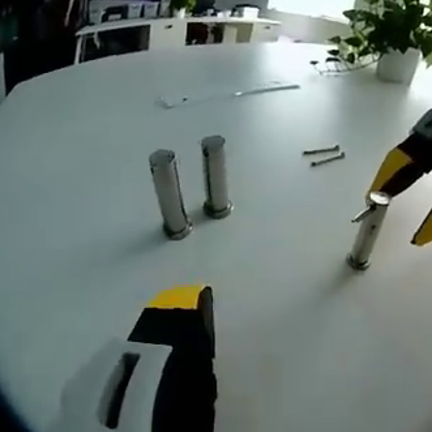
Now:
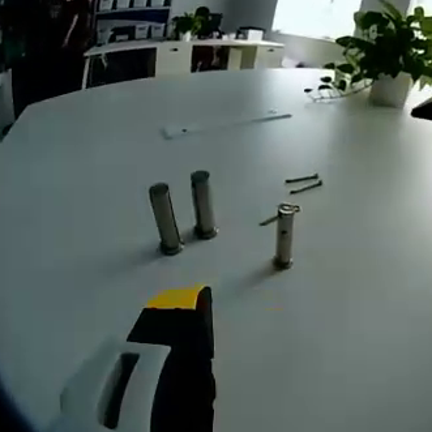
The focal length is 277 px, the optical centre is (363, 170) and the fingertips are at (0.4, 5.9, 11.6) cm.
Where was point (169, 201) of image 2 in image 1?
[174, 174]
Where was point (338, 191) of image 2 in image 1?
[361, 163]
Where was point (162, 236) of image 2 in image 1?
[165, 218]
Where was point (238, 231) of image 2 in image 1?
[252, 210]
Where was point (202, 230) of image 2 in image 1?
[214, 208]
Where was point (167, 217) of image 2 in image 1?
[172, 194]
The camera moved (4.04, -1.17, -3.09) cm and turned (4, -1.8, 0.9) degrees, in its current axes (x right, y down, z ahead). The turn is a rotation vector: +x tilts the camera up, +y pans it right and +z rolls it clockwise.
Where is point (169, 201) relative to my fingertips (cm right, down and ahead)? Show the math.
Match in image 1: (174, 174)
Lens distortion: too large to triangulate
Depth by eye ≈ 18.7 cm
Right of the camera ≈ -16.1 cm
Down from the camera ≈ 2.6 cm
Offset = (right, down, depth) − fingertips = (-16.1, 2.6, 18.7) − (0.4, 5.9, 11.6) = (-16.5, -3.3, 7.1) cm
Is that point where the fingertips would close? no
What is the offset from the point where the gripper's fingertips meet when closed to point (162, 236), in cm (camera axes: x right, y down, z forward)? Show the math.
Match in image 1: (165, 218)
Lens distortion: too large to triangulate
Depth by eye ≈ 19.3 cm
Right of the camera ≈ -17.8 cm
Down from the camera ≈ 5.9 cm
Offset = (right, down, depth) − fingertips = (-17.8, 5.9, 19.3) − (0.4, 5.9, 11.6) = (-18.2, 0.0, 7.7) cm
Is that point where the fingertips would close? no
